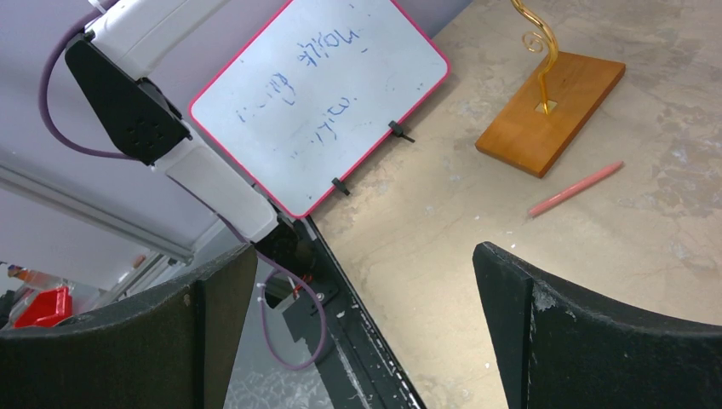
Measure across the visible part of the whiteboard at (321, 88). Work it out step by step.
Physical size ≈ 29.1 cm
Opposite edges: (263, 29), (376, 144)
Size in the image = sqrt((376 - 263)^2 + (144 - 29)^2) = 161 px
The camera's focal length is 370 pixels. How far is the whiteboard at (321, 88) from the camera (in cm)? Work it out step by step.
Depth = focal length * physical size / size in the image = 370 * 29.1 / 161 = 66.9 cm
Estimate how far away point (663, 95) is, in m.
0.512
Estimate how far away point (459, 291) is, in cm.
53.1
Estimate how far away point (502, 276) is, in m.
0.120
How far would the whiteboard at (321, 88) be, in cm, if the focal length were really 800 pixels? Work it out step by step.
Depth = focal length * physical size / size in the image = 800 * 29.1 / 161 = 144.6 cm
